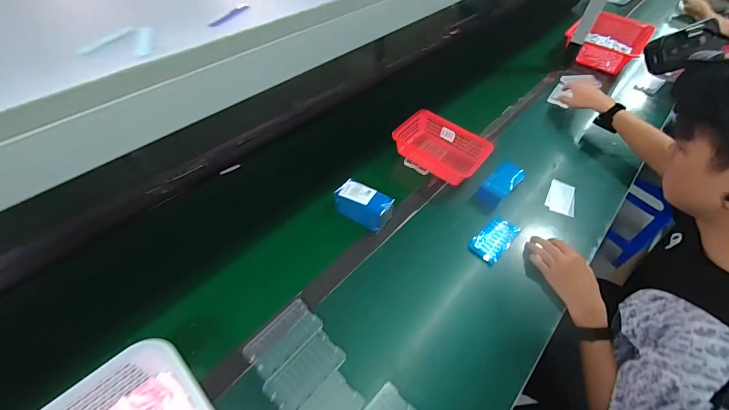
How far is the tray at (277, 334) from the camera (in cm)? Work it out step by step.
Edges: (254, 365), (310, 311)
Actual size ≈ 13.1 cm
Size in the image = √((310 - 254)² + (365 - 311)²) = 78 px
Focal length ≈ 320 px
Depth = focal length · actual size / size in the image = 320 · 13.1 / 78 = 53.7 cm
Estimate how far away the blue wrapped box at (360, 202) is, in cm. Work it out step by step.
Edges: (334, 191), (390, 218)
Actual size ≈ 13.4 cm
Size in the image = √((390 - 334)² + (218 - 191)²) = 62 px
Depth = focal length · actual size / size in the image = 320 · 13.4 / 62 = 69.2 cm
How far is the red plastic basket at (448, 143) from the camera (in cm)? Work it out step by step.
Edges: (396, 127), (478, 168)
Actual size ≈ 23.5 cm
Size in the image = √((478 - 396)² + (168 - 127)²) = 92 px
Depth = focal length · actual size / size in the image = 320 · 23.5 / 92 = 81.7 cm
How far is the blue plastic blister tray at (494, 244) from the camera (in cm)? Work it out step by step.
Edges: (507, 221), (479, 257)
Actual size ≈ 10.1 cm
Size in the image = √((507 - 479)² + (257 - 221)²) = 46 px
Depth = focal length · actual size / size in the image = 320 · 10.1 / 46 = 70.3 cm
